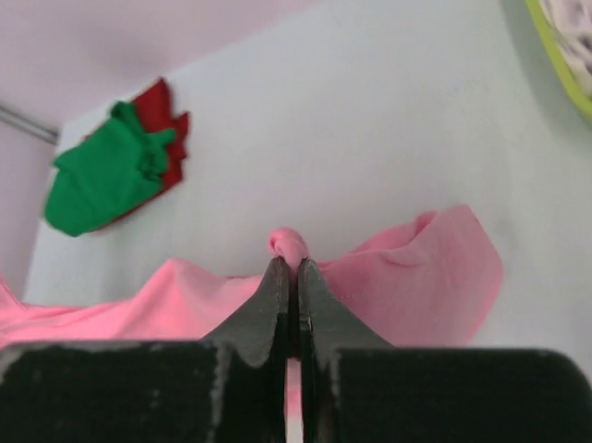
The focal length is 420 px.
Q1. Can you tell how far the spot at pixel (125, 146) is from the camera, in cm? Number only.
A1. 66.9

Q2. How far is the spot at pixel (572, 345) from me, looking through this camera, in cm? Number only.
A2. 34.2

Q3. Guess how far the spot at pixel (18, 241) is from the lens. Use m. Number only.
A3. 0.858

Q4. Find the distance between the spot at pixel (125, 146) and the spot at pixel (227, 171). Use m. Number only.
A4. 0.186

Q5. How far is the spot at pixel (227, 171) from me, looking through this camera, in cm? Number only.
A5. 61.6

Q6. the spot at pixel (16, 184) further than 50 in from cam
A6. No.

